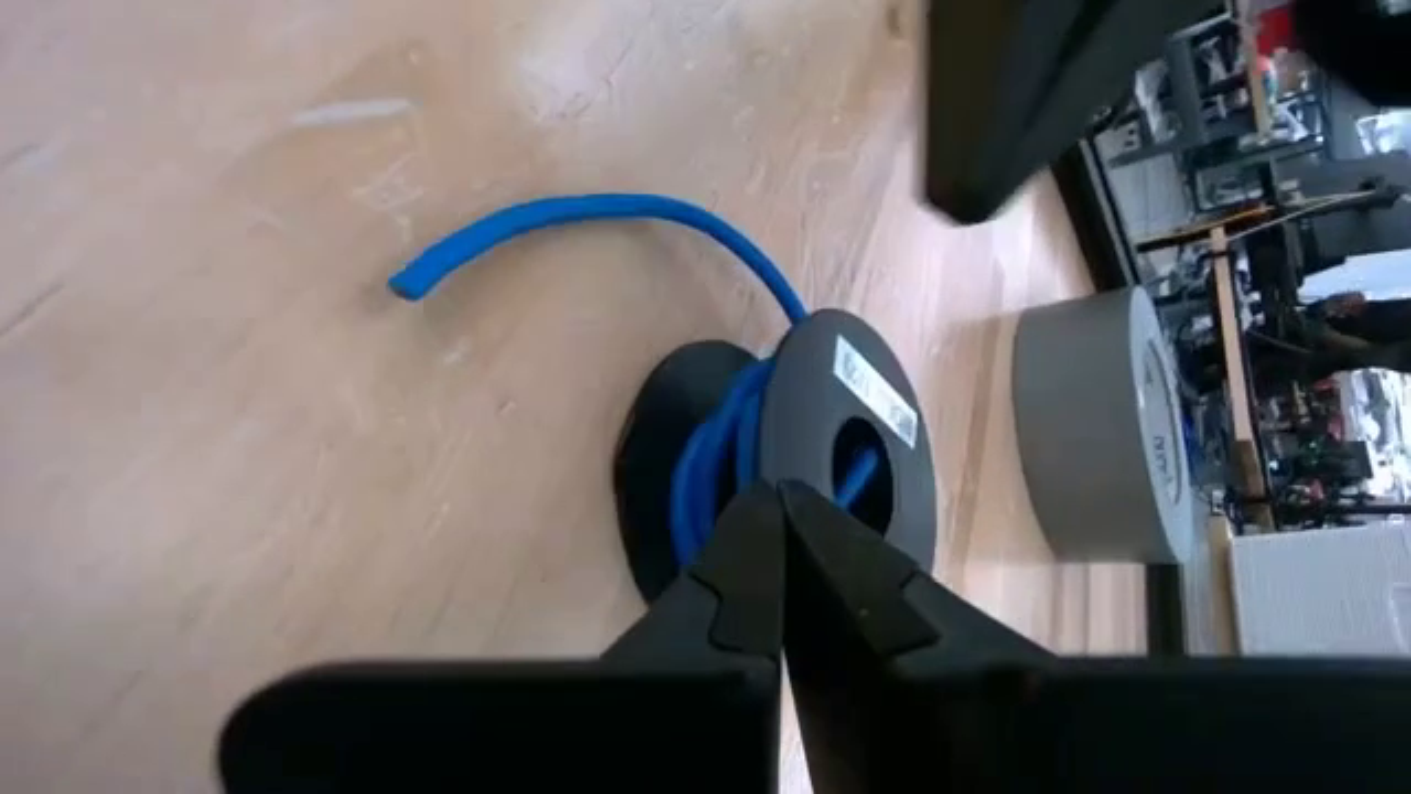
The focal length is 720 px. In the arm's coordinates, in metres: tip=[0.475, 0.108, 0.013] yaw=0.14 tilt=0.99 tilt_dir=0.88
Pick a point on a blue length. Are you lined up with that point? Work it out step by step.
Blue length: pixel (728, 431)
Where the gripper would land if lowered vertically: (592, 525)
Gap right in the image: about 0.016 m
Gap up in the image: about 0.018 m
Image right, in the arm's axes = (cos(yaw), sin(yaw)) = (cos(0.14), sin(0.14)) = (0.990, 0.140)
Image up, in the arm's axes = (-sin(yaw), cos(yaw)) = (-0.140, 0.990)
Move = gap right * image right + gap up * image up = 0.016 * (0.990, 0.140) + 0.018 * (-0.140, 0.990) = (0.013, 0.020) m
New position = tip + move = (0.475, 0.108) + (0.013, 0.020) = (0.488, 0.128) m
Distance to move = sqrt(0.013^2 + 0.020^2) = 0.024 m
Lined up (within 0.02 m)? 0.024 >= 0.02, so no
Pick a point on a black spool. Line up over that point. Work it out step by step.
Black spool: pixel (821, 422)
Where the gripper would land if lowered vertically: (592, 525)
Gap right in the image: about 0.023 m
Gap up in the image: about 0.019 m
Image right, in the arm's axes = (cos(yaw), sin(yaw)) = (cos(0.14), sin(0.14)) = (0.990, 0.140)
Image up, in the arm's axes = (-sin(yaw), cos(yaw)) = (-0.140, 0.990)
Move = gap right * image right + gap up * image up = 0.023 * (0.990, 0.140) + 0.019 * (-0.140, 0.990) = (0.020, 0.022) m
New position = tip + move = (0.475, 0.108) + (0.020, 0.022) = (0.495, 0.130) m
Distance to move = sqrt(0.020^2 + 0.022^2) = 0.030 m
Lined up before the move (within 0.02 m)? 0.030 >= 0.02, so no
